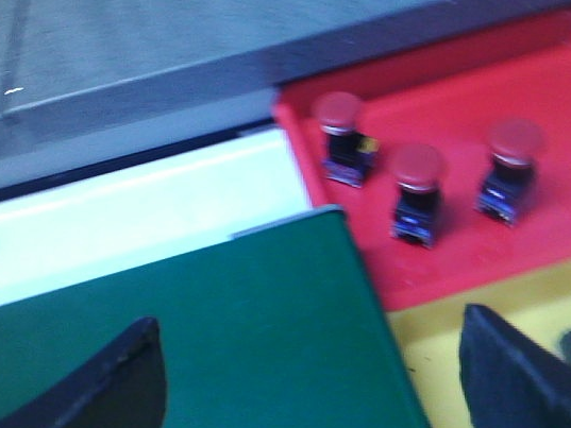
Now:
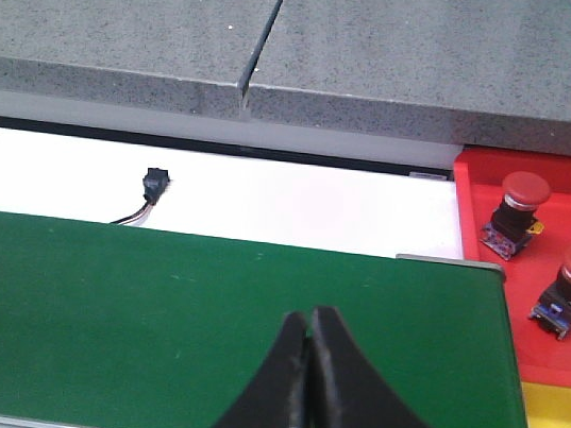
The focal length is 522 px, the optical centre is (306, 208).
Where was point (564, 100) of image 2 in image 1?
[346, 0]
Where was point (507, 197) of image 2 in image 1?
[324, 126]
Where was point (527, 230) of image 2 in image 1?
[361, 151]
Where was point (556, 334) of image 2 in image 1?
[423, 244]
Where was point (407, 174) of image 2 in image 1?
[235, 136]
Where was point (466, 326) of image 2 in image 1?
[319, 285]
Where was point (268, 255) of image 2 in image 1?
[85, 302]
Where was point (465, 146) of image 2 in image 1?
[275, 86]
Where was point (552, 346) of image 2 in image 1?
[422, 255]
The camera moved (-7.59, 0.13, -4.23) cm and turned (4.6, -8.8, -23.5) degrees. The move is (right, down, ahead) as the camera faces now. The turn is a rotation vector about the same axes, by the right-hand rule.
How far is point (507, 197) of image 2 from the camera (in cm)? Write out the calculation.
Same point in image 1: (324, 126)
Lens distortion: small
Without the rotation = (324, 126) rotated by (-4.6, 8.8, 23.5) degrees = (426, 197)
Parallax in x = 426 − 507 = -81 px
Pixels from centre = 426 − 306 = 120 px
Depth = (focal length × move right − pixels from centre × move ahead) / parallax = (522 × (-7.59) − 120 × (-4.23)) / (-81) = (-3961.98 − (-507.6)) / (-81) = -3454.38 / (-81) = 42.6 cm
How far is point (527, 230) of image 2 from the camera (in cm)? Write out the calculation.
Same point in image 1: (361, 151)
Lens distortion: small
Without the rotation = (361, 151) rotated by (-4.6, 8.8, 23.5) degrees = (452, 235)
Parallax in x = 452 − 527 = -75 px
Pixels from centre = 452 − 306 = 146 px
Depth = (focal length × move right − pixels from centre × move ahead) / parallax = (522 × (-7.59) − 146 × (-4.23)) / (-75) = (-3961.98 − (-617.58)) / (-75) = -3344.4 / (-75) = 44.6 cm
